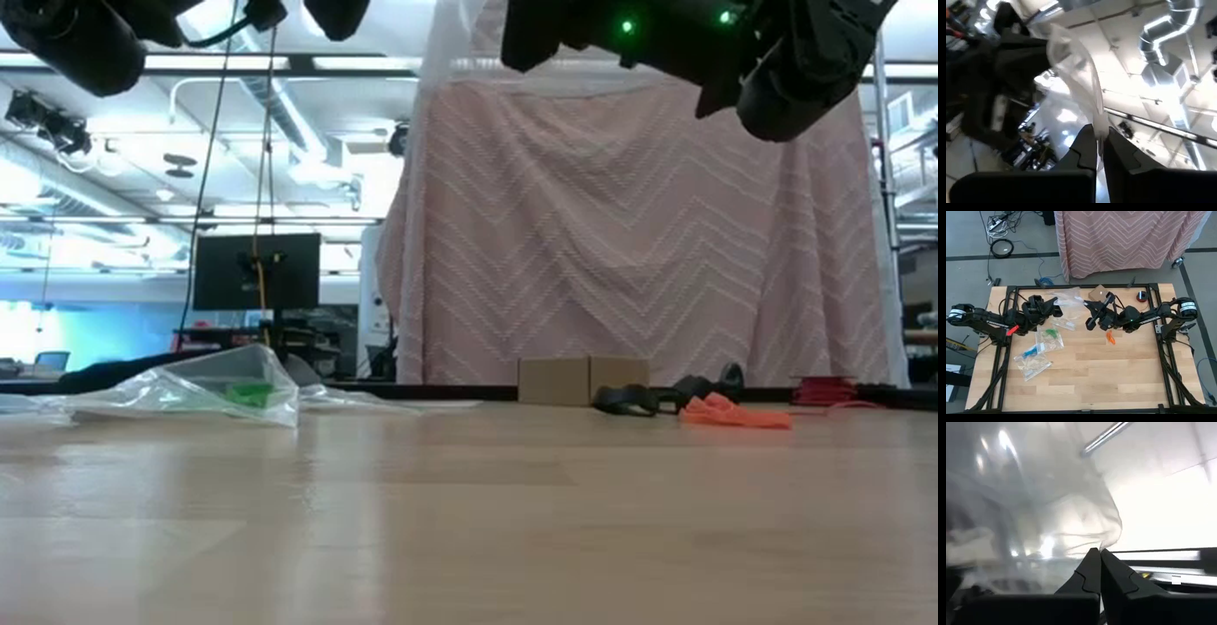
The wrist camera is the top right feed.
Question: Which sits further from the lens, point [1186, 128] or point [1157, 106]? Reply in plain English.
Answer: Looks like point [1157, 106].

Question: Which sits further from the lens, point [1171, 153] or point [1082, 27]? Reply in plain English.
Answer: Looks like point [1171, 153].

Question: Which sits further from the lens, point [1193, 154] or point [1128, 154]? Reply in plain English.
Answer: Looks like point [1193, 154].

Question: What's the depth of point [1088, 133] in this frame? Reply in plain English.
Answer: 0.09 metres or so.

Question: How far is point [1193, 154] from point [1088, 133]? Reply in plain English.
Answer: Straight line: 4.24 metres.

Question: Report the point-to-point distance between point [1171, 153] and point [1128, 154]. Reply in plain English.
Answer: Estimated: 4.63 metres.

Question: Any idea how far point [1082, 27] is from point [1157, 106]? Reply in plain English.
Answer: About 2.06 metres apart.

